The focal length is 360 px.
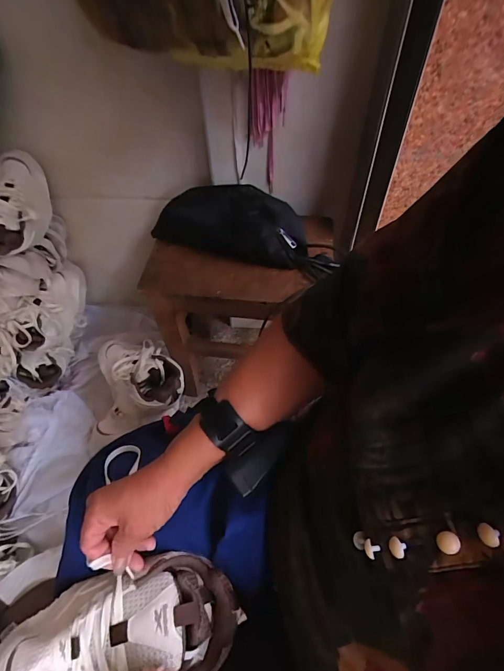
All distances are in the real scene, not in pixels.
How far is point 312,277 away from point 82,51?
0.50m

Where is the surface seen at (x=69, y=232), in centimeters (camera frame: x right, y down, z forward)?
(-46.7, -26.5, 91.3)

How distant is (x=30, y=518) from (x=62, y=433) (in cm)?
18.0

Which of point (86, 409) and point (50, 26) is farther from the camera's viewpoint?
point (86, 409)

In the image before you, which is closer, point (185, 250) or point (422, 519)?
point (422, 519)

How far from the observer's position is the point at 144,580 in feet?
1.11

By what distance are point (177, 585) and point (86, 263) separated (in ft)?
3.00

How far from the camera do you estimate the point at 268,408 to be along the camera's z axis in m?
0.35

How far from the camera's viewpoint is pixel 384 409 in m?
0.22

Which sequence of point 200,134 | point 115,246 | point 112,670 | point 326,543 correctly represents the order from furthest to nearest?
point 115,246 → point 200,134 → point 112,670 → point 326,543

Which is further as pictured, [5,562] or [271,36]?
[5,562]

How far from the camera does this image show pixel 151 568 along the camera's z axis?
0.35 m

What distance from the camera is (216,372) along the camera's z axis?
3.268 ft

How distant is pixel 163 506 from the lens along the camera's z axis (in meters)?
0.33

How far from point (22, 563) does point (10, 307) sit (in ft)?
1.67

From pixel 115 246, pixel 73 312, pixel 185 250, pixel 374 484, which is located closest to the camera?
pixel 374 484

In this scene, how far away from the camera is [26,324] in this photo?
0.79m

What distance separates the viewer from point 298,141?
0.62 m

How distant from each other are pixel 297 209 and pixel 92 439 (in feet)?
2.23

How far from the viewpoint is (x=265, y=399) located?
1.138 feet

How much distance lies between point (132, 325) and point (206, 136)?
530 mm

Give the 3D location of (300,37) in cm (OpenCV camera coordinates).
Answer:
(5.2, -31.9, 38.1)

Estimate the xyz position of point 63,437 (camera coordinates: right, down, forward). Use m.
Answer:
(-0.444, 0.241, 0.837)
